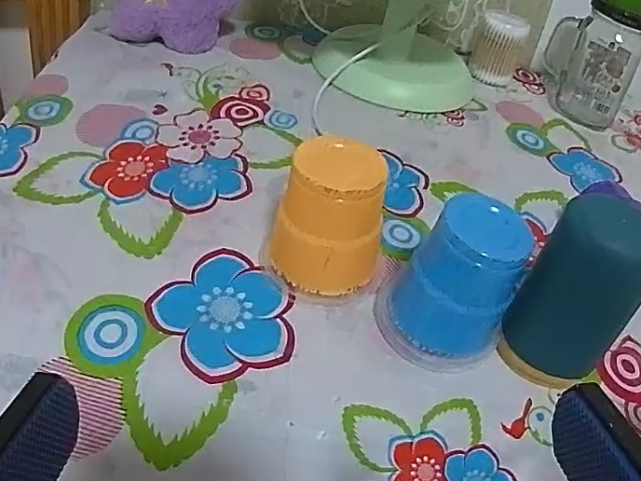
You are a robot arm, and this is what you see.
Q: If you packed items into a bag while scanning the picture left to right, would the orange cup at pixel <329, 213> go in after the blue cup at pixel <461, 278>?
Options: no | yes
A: no
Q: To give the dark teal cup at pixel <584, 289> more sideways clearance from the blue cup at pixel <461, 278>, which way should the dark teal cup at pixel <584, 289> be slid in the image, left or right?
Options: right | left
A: right
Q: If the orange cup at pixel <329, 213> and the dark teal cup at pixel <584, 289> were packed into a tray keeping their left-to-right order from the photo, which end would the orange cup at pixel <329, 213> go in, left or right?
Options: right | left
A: left
